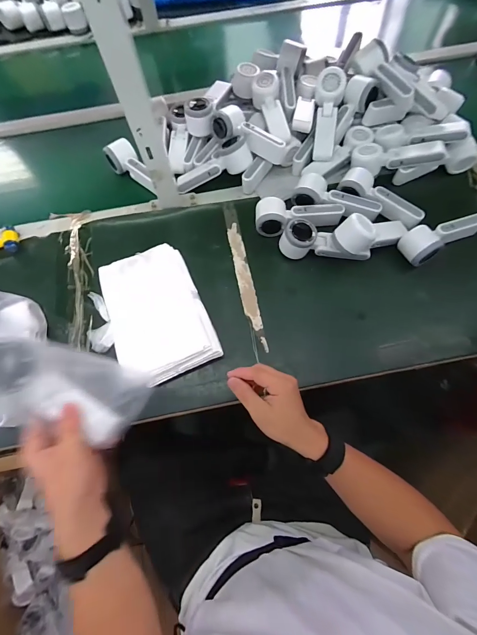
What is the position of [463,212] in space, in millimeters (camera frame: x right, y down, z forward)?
(419, -196, 574)

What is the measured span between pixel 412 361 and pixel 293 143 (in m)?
0.48

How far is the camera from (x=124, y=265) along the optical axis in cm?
55.3

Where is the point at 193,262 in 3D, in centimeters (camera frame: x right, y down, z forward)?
(-8.9, -11.0, 61.0)

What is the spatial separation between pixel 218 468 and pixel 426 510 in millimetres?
693

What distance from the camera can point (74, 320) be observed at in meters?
0.56

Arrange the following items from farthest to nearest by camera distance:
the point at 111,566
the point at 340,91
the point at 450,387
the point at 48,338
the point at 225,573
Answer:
1. the point at 450,387
2. the point at 340,91
3. the point at 48,338
4. the point at 225,573
5. the point at 111,566

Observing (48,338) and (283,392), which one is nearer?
(283,392)

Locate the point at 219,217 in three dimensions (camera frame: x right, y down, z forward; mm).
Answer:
(-39, -204, 630)

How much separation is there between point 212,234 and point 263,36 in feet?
4.76

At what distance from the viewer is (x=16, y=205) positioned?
1.86 metres

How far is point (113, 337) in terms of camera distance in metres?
0.51

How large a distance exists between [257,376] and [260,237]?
32.1cm

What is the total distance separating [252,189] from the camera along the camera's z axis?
651 mm

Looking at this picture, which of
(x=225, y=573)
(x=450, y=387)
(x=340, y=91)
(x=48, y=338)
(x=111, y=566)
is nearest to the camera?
(x=111, y=566)

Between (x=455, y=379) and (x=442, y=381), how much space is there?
6.0 centimetres

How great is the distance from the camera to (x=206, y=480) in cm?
97.6

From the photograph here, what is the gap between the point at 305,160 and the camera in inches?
25.28

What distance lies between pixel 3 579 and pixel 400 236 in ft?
4.19

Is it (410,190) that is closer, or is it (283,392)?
(283,392)

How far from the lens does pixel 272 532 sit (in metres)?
0.50

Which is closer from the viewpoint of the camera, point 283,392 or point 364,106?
point 283,392

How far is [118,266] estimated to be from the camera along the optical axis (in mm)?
551
